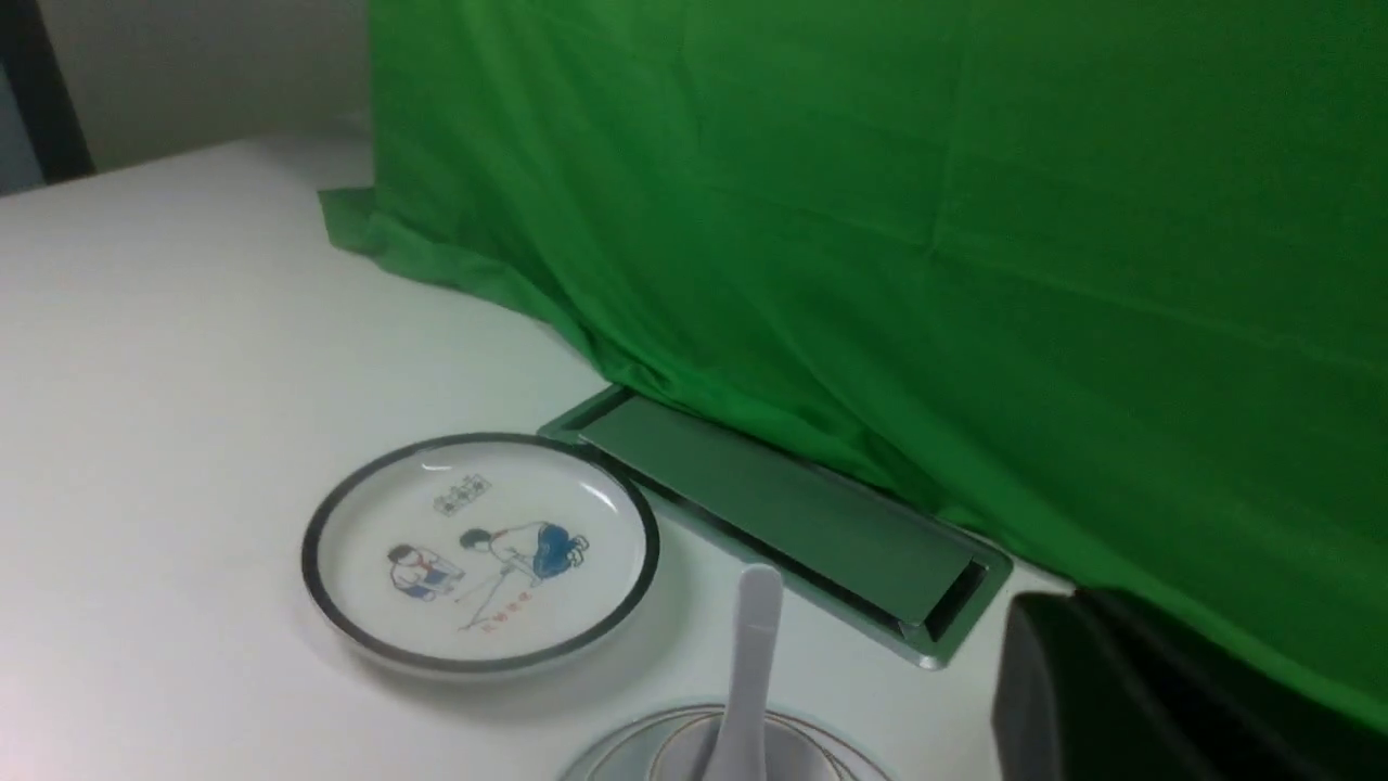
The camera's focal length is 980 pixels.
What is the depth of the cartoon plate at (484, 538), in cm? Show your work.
Actual size ≈ 18.6 cm
Edges: (306, 584), (655, 525)
Apparent size = √((655 − 306)² + (584 − 525)²) = 354 px
Distance = focal length × actual size ÷ apparent size = 980 × 18.6 ÷ 354 = 51.5 cm
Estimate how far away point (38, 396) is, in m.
0.637
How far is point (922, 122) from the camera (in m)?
0.549
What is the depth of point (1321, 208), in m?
0.455
